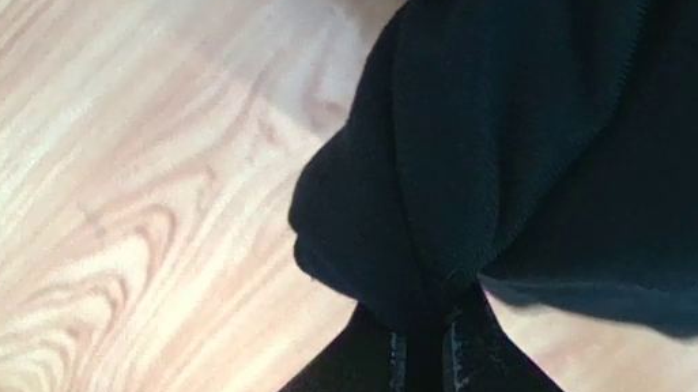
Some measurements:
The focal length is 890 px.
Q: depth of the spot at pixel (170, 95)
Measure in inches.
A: 8.6 inches
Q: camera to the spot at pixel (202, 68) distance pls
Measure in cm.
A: 21.4 centimetres
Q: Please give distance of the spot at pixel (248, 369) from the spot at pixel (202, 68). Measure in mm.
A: 106 millimetres
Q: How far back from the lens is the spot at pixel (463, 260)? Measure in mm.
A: 111 millimetres
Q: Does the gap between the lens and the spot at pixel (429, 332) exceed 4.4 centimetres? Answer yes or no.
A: Yes
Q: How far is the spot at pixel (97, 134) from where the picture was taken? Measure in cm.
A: 22.6 centimetres
